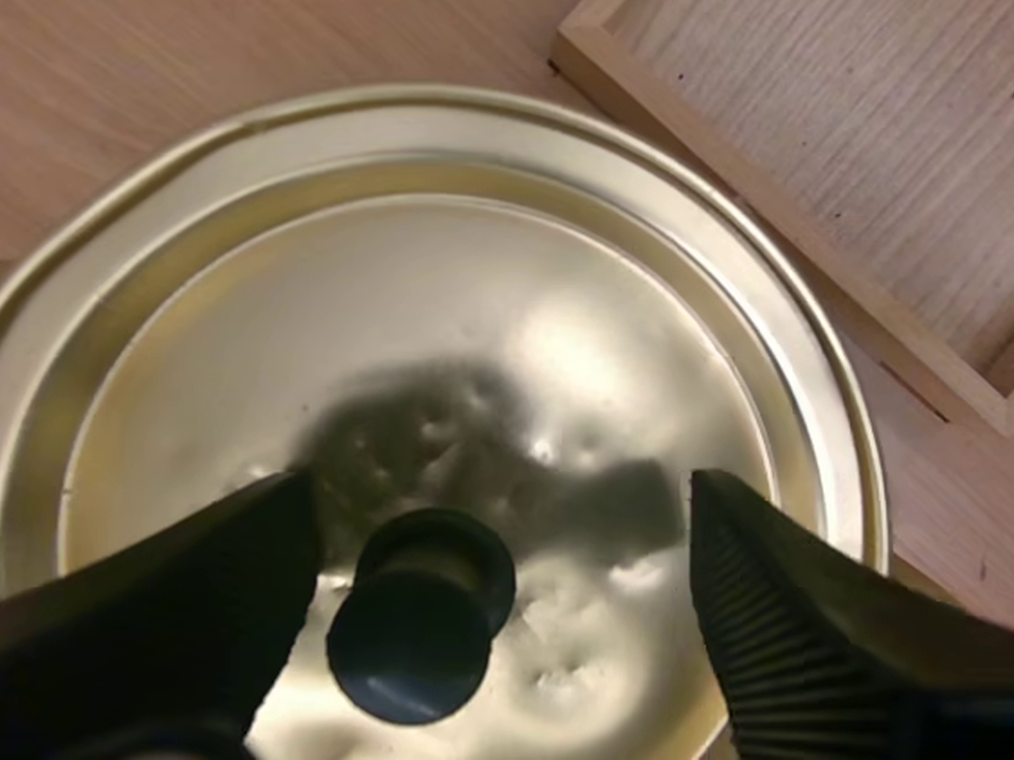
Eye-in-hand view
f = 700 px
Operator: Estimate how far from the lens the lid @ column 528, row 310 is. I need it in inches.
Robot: 5.0 inches.
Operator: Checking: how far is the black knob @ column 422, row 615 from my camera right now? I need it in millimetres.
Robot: 98 millimetres.
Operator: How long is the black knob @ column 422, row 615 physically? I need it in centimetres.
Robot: 3.4 centimetres.
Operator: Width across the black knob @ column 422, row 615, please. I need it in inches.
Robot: 0.8 inches.
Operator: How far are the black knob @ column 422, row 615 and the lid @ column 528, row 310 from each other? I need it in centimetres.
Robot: 5.4 centimetres.
